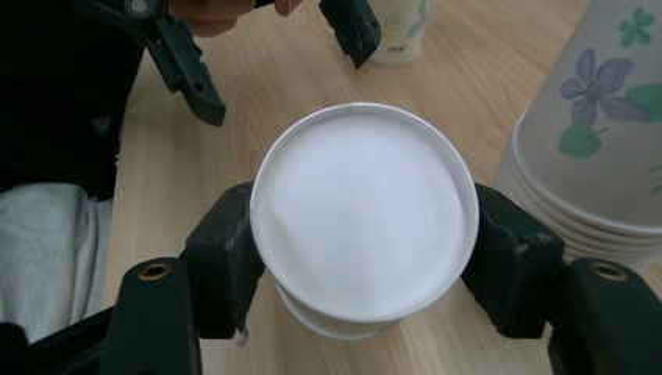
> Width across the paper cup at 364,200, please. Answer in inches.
roughly 2.0 inches
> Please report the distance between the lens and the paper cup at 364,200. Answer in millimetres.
Estimated at 78 millimetres.
